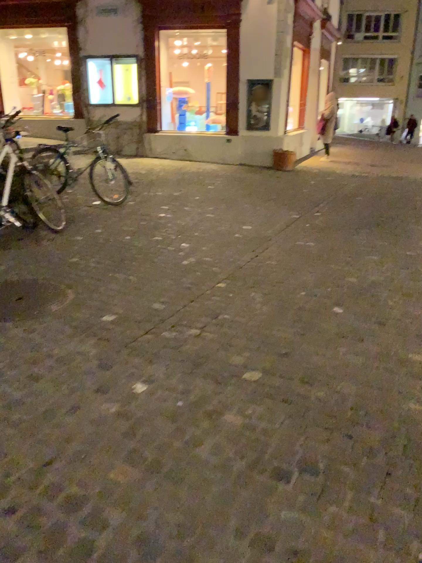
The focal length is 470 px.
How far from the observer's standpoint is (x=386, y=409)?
211cm

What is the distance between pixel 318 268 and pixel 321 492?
2592 mm

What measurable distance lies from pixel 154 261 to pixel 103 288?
2.42 feet

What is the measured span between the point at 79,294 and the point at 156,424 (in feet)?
5.58

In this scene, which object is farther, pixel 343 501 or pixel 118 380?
pixel 118 380

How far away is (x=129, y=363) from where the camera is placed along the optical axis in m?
2.55

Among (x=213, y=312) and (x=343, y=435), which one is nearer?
(x=343, y=435)

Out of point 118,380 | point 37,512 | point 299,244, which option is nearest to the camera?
point 37,512

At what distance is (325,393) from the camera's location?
7.44 ft

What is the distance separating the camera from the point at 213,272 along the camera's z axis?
4016 mm

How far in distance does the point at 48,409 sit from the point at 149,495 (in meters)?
0.74

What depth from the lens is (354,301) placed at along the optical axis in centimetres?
338

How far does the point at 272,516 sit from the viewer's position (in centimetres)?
157

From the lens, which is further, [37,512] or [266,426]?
[266,426]

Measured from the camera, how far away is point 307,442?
192cm

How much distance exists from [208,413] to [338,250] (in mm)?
2809

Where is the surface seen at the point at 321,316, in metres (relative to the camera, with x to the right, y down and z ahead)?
(0.75, 0.28, 3.16)

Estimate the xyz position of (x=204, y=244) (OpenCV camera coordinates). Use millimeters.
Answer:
(-59, -321, 4801)

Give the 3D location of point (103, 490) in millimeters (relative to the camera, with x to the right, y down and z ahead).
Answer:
(-381, 767, 1665)

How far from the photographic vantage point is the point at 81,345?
2.73 metres

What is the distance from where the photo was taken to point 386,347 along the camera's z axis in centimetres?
266

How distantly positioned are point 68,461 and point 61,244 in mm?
3191

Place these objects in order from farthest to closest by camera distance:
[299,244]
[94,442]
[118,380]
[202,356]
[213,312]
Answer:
[299,244] > [213,312] > [202,356] > [118,380] > [94,442]
